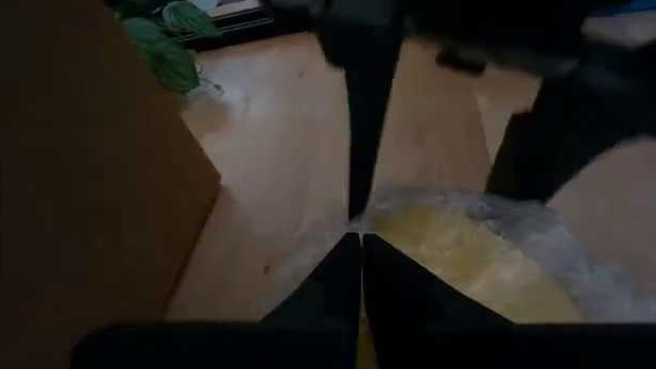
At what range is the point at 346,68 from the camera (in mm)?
124

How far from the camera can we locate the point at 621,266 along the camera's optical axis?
0.551 feet

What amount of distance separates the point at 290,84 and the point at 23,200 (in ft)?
0.896

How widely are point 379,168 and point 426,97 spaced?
0.094m

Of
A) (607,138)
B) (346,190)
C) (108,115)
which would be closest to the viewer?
(607,138)

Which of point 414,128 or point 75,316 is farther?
point 414,128

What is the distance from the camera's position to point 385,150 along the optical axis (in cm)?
26.9

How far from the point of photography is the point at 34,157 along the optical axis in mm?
141

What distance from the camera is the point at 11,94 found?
0.442 feet

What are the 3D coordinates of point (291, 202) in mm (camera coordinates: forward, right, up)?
(251, -27, -13)

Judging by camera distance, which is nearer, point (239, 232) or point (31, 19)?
point (31, 19)

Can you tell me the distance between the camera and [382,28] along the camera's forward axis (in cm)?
11.5

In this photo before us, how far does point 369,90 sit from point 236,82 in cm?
31.4

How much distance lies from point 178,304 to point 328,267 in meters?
0.172

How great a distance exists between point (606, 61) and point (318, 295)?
125mm

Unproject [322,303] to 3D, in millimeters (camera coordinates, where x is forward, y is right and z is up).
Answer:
(62, -1, -22)

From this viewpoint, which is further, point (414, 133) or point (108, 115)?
point (414, 133)

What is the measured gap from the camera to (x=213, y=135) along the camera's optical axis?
0.336 m

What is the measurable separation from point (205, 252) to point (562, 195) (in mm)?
230

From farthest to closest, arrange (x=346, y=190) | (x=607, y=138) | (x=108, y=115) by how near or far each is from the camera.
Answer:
(x=346, y=190) > (x=108, y=115) > (x=607, y=138)

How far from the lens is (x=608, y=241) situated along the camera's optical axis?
177mm

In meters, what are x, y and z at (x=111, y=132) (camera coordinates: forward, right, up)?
(0.181, -0.114, 0.028)

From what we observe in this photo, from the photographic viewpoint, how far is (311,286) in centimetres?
6.9
